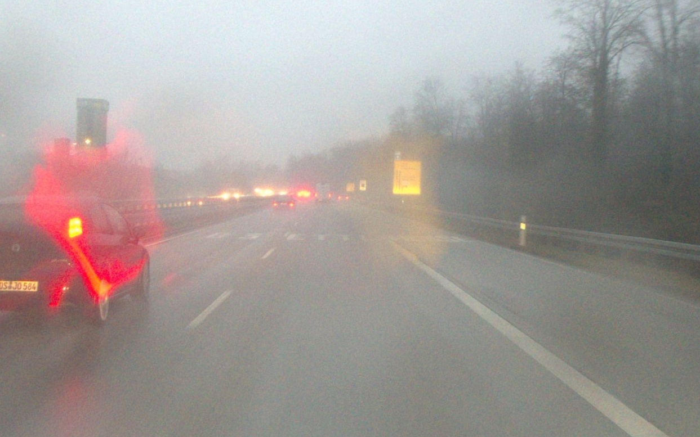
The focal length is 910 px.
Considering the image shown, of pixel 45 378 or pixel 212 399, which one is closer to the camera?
pixel 212 399

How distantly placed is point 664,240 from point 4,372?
84.3 ft

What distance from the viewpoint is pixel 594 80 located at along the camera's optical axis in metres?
62.0

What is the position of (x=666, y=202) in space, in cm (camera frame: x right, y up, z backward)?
(1176, 58, -3373)

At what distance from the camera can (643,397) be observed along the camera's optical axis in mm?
6859

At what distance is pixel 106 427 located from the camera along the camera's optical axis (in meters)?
6.05

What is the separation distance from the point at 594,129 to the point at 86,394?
58.7 meters

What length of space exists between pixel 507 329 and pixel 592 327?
116 cm

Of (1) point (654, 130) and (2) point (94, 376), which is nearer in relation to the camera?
(2) point (94, 376)

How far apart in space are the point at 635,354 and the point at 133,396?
4858mm

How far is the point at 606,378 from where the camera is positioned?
303 inches

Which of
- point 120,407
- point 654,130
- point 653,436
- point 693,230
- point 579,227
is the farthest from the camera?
point 654,130

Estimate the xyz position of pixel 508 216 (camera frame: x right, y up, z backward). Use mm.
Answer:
(5233, 79, -30031)

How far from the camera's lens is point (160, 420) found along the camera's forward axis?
6298mm

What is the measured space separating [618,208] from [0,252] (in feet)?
102

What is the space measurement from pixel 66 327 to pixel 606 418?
16.6 feet

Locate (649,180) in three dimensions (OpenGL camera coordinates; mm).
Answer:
(13194, 1586, -39901)

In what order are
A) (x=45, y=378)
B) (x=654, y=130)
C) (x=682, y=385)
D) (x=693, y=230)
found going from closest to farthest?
(x=682, y=385) < (x=45, y=378) < (x=693, y=230) < (x=654, y=130)

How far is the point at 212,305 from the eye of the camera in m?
12.0

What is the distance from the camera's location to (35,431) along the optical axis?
230 inches

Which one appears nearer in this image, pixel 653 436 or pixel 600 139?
pixel 653 436

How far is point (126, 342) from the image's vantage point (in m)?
9.39

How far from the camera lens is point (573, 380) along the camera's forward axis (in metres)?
7.76
